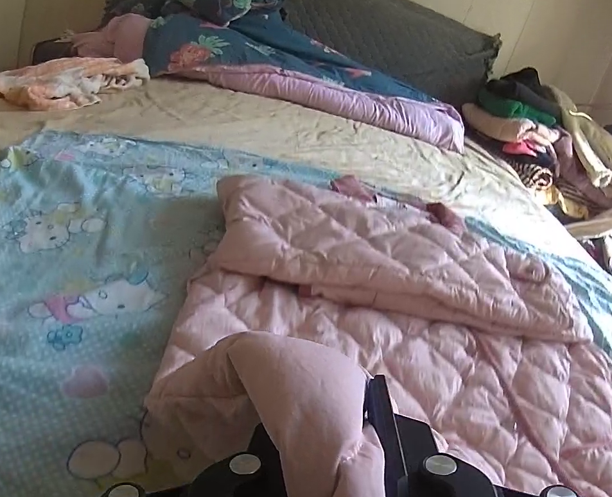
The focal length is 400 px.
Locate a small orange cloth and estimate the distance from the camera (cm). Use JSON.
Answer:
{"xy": [65, 82], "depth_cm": 82.8}

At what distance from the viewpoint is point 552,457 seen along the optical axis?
25.1cm

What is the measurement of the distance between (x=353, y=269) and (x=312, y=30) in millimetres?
1885

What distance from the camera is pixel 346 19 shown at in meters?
1.85

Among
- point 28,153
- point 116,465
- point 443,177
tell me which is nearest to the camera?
point 116,465

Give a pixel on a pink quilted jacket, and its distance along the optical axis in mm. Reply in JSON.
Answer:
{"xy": [406, 297], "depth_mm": 379}

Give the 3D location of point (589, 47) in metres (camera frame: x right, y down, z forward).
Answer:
(1.933, -1.521, 2.012)

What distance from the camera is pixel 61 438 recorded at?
0.20 m

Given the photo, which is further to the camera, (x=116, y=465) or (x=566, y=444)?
(x=566, y=444)

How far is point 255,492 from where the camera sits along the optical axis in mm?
67

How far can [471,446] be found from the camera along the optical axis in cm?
25.2

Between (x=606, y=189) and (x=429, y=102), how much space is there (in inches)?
42.74

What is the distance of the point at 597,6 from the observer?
1.84 m

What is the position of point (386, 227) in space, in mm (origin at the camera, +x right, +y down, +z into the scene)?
(91, -25, 444)

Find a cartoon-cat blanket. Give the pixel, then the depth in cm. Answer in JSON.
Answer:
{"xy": [20, 271], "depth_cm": 32.1}

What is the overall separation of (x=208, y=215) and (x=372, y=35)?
182.8 centimetres

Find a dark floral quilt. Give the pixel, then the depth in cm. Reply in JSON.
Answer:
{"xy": [277, 47], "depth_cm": 138.5}

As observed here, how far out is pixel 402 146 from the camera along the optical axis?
3.911 feet

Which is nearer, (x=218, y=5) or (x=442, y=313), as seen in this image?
(x=442, y=313)

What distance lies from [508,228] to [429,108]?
2.444 feet

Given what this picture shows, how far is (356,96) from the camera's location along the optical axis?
4.341 ft
